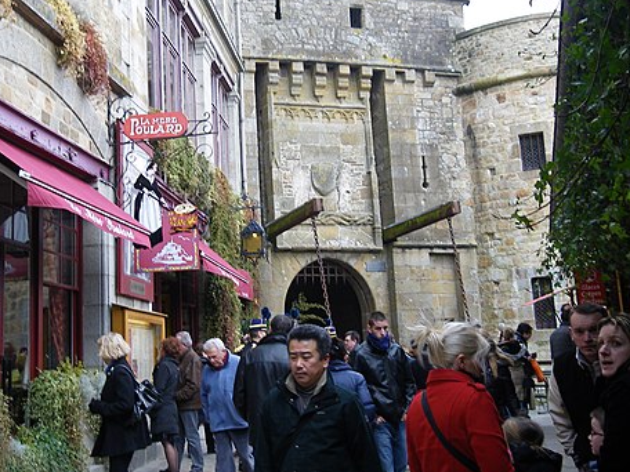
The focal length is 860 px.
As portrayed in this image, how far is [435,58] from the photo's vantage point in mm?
22985

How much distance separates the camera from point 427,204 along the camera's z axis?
2170 cm

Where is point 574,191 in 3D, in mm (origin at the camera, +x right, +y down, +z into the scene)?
(1819, -318, 6207)

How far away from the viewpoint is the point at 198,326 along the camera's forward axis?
49.2 feet

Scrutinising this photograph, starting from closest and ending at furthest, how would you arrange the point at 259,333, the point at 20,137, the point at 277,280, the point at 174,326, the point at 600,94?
the point at 600,94 → the point at 20,137 → the point at 259,333 → the point at 174,326 → the point at 277,280

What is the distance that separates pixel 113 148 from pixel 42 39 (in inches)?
78.0

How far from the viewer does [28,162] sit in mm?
6976

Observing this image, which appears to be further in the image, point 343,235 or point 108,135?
point 343,235

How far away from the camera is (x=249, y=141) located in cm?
2080

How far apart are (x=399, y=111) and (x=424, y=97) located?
3.23ft

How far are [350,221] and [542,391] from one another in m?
5.90

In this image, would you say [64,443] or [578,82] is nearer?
[578,82]

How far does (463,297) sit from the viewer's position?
2114 cm

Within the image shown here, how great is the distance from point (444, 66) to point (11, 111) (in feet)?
56.1

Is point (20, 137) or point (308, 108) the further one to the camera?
point (308, 108)

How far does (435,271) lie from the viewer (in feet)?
70.3

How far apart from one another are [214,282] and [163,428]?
6788mm

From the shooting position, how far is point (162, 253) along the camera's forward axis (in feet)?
34.5

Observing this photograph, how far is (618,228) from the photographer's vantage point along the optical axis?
172 inches

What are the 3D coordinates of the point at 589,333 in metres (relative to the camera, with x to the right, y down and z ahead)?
(1.53, 0.54, 4.95)

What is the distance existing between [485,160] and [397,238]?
12.7 ft

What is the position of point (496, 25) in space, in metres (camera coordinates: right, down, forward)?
(4.78, -5.57, 23.07)

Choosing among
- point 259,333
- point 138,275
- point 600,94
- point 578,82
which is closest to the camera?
point 600,94
